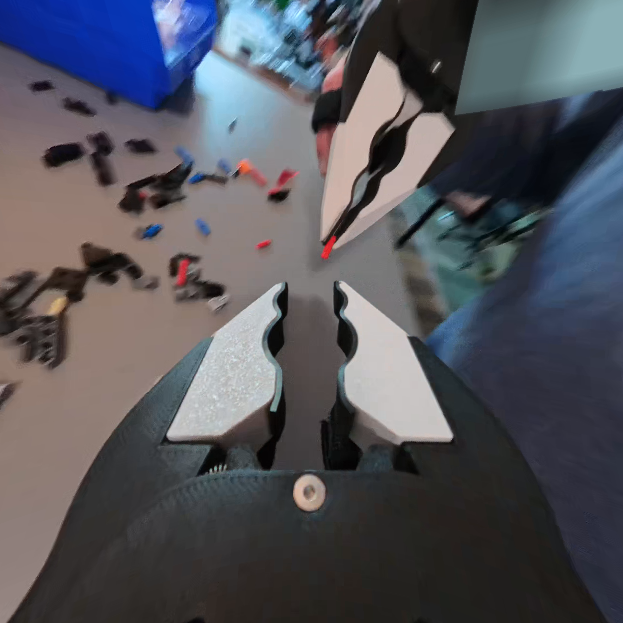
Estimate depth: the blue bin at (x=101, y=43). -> Somewhere near 245 mm.
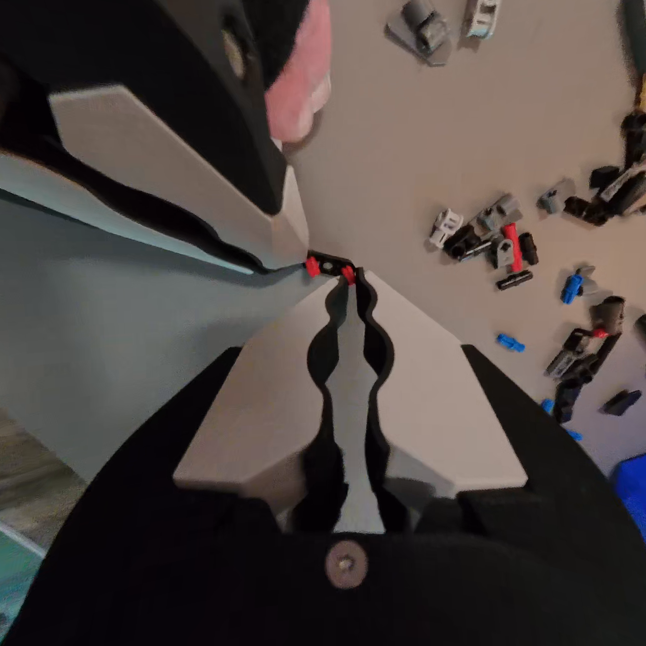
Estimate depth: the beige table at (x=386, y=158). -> Somewhere near 137 mm.
